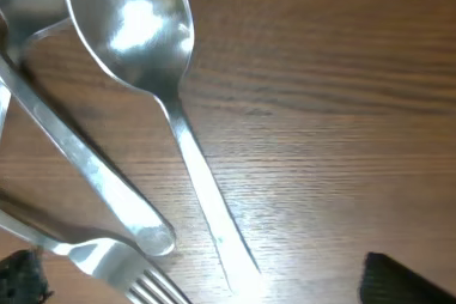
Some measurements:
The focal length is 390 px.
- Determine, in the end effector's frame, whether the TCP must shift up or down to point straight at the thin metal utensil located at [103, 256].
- Down
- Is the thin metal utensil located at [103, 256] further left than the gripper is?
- Yes
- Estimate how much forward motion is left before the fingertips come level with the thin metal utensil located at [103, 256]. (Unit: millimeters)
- 77 millimeters
